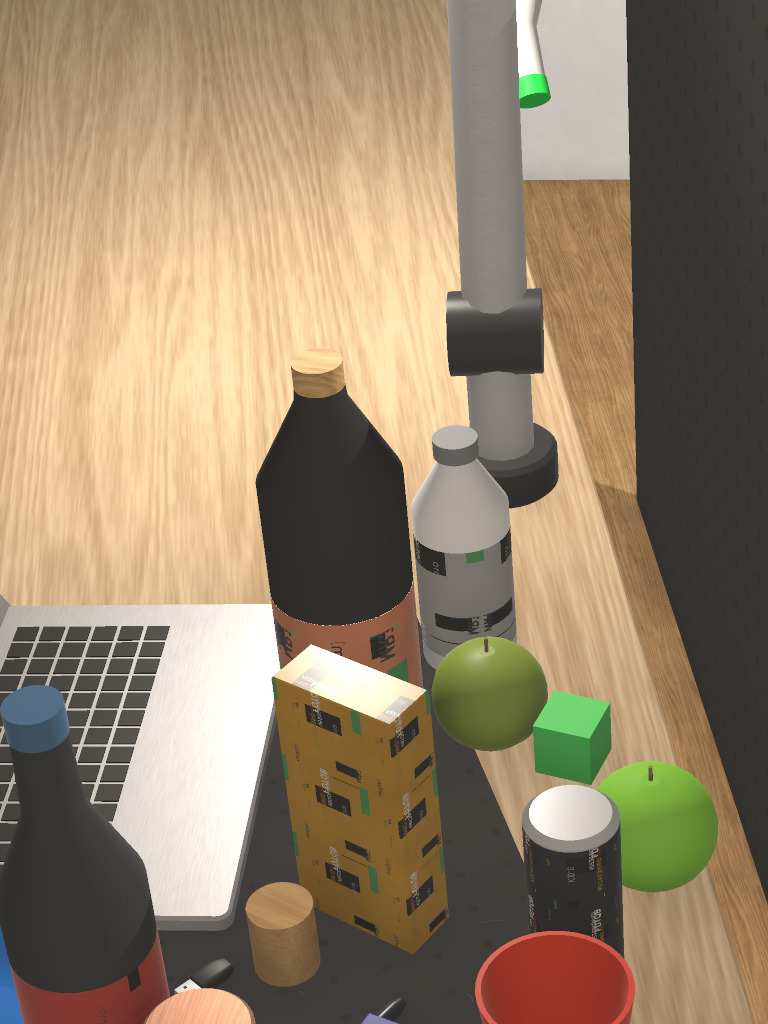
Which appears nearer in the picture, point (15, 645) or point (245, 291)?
point (15, 645)

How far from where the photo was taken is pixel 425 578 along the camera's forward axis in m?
1.496

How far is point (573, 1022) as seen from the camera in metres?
1.206

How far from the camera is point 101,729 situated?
4.888 feet

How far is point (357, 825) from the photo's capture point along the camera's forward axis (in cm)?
127.9

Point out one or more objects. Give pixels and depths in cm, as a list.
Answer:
- cylinder (283, 934): 127.4 cm
- block (572, 737): 141.1 cm

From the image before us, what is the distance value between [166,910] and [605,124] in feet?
10.096

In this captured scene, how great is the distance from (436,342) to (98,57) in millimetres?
807

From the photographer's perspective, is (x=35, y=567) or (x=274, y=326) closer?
(x=35, y=567)

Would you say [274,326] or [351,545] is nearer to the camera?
[351,545]

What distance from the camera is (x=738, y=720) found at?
8.765ft

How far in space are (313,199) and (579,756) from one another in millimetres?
913

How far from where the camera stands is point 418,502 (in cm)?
147.7

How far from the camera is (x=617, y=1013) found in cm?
117.5

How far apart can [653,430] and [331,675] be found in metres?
1.895

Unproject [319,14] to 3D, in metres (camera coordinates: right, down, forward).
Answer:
(-0.075, -0.579, 2.594)

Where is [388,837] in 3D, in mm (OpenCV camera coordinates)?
(3, 185, 1266)

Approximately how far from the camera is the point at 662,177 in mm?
2780
